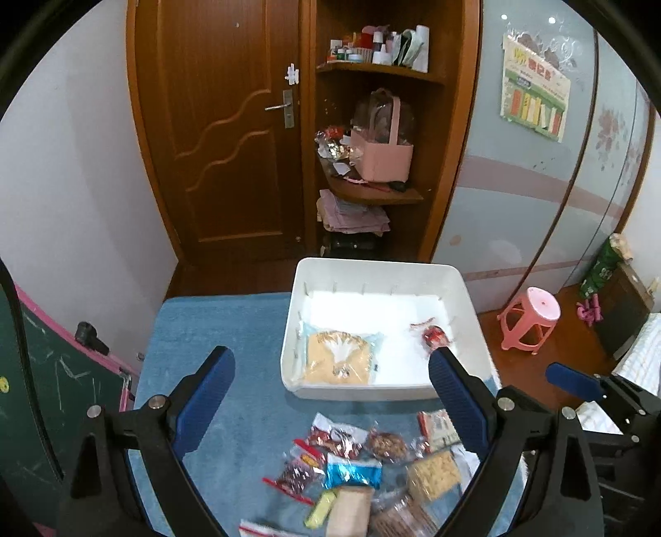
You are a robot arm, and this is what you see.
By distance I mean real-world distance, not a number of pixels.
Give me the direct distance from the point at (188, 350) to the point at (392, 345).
37.9 cm
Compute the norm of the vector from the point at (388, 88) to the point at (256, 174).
76.2 cm
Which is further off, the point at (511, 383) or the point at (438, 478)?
the point at (511, 383)
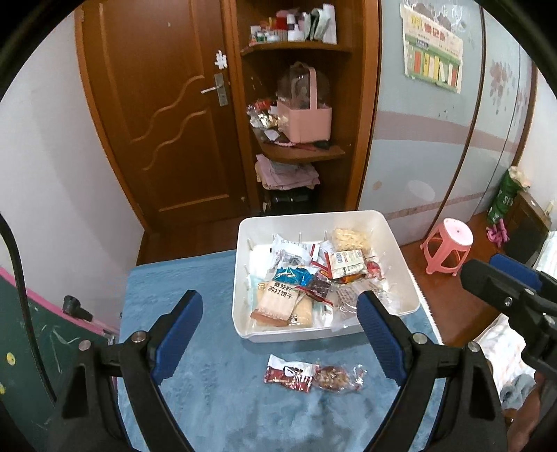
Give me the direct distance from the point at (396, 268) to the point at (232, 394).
38.2 cm
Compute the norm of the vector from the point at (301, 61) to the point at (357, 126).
50.8 cm
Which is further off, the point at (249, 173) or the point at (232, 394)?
the point at (249, 173)
